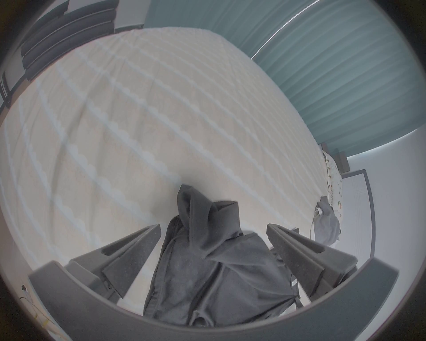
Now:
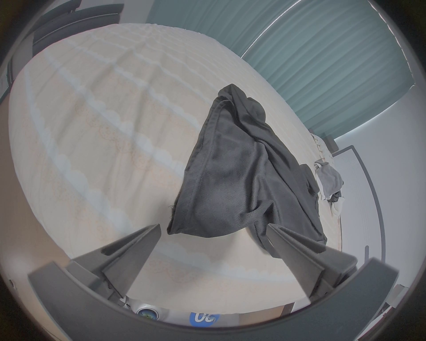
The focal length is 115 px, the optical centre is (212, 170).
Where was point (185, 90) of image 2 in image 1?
[131, 224]
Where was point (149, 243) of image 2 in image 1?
on the gripper
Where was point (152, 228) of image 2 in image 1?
on the gripper
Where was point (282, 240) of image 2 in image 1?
on the gripper
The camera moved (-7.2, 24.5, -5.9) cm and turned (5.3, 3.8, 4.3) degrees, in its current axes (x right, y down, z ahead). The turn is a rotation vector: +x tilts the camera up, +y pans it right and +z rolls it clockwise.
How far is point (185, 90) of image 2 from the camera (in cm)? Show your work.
Same point in image 1: (131, 224)
Lens distortion: too large to triangulate
Estimated depth ≈ 17.9 cm
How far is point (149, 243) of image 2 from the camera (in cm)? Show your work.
Same point in image 1: it moves with the camera, so can't triangulate
Estimated depth ≈ 7.1 cm
